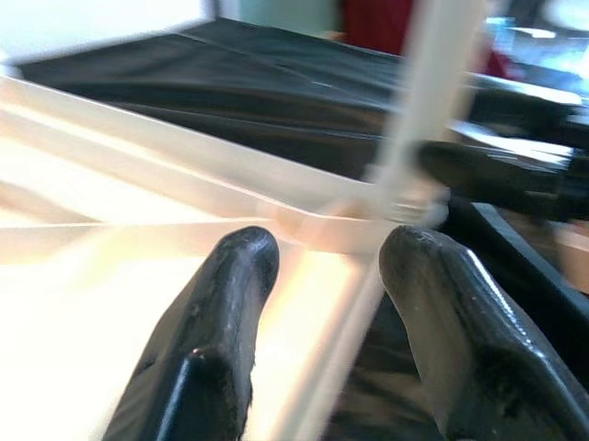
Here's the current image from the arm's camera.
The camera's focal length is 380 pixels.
direct distance point [430, 205]–point [313, 326] (inches): 4.5
estimated depth of point [455, 139] (inches): 8.6
depth order point [169, 142] vs point [430, 205] - farther: point [169, 142]
point [463, 282] camera range (inches): 2.6
farther of point [313, 326] and point [230, 194]: point [230, 194]
point [230, 194] ↔ point [455, 139] distance (inches): 5.9
point [95, 289] depth (from camera) (inches): 7.7
